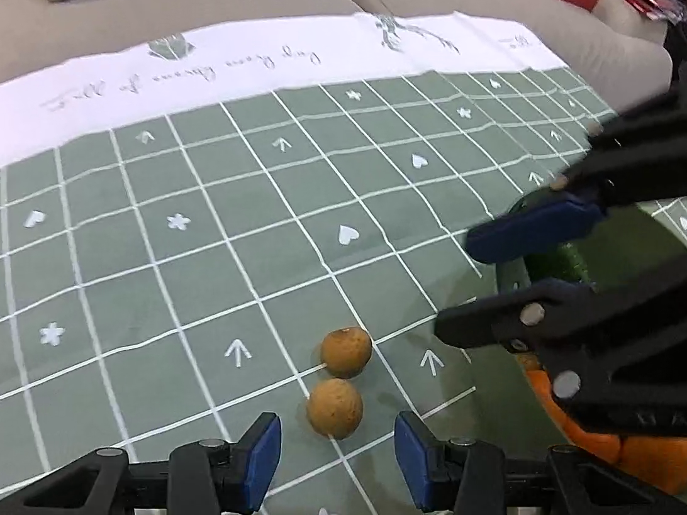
Input: I need the width of the small brown fruit seen at (334, 403).
Output: around 1 in
Input: What distance separates the small brown fruit seen at (334, 403) from the camera?
Output: around 9 in
